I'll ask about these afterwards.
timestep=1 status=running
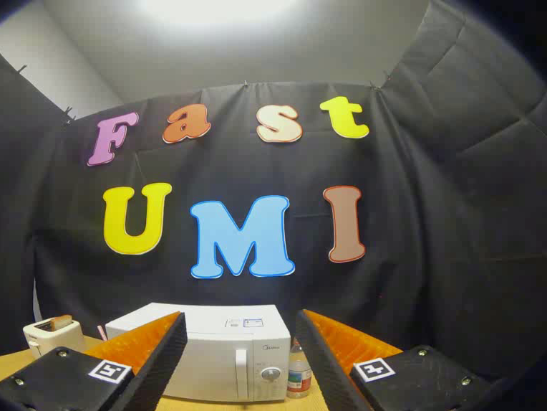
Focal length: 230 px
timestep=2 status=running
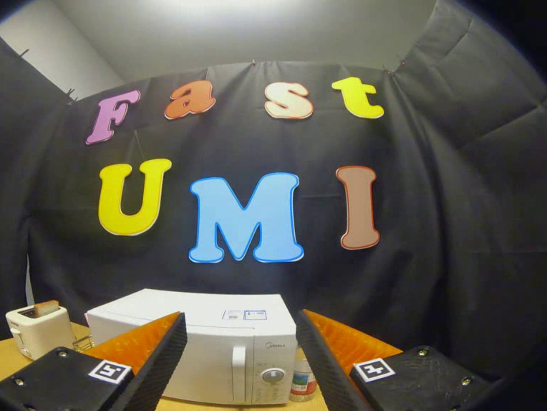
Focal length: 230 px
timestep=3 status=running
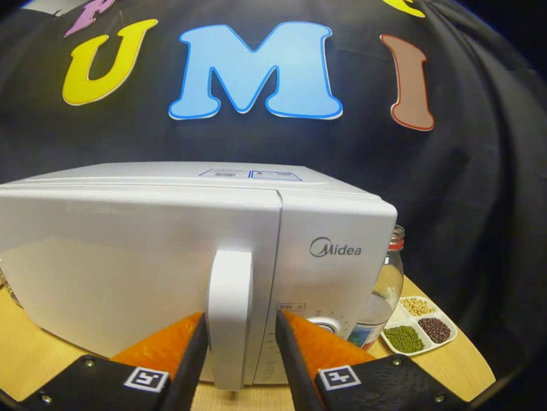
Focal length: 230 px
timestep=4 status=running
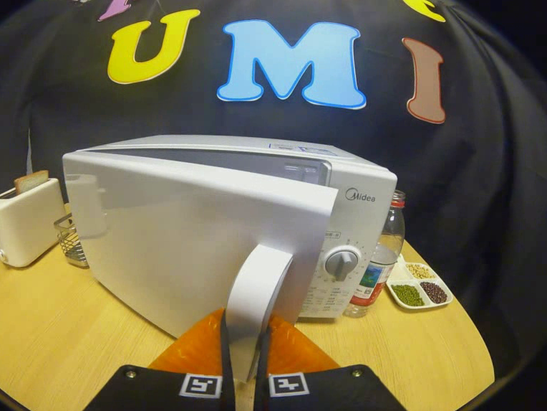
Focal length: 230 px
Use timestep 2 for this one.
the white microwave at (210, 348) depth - 29 cm.
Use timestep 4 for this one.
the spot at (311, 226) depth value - 11 cm.
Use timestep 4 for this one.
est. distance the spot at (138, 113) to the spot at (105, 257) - 51 cm.
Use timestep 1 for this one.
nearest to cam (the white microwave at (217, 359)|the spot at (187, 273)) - The white microwave at (217, 359).
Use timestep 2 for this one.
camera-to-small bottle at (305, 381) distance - 31 cm.
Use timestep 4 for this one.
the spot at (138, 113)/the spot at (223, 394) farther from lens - The spot at (138, 113).
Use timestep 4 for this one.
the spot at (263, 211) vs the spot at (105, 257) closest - The spot at (263, 211).
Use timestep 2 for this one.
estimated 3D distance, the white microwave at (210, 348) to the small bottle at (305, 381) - 20 cm.
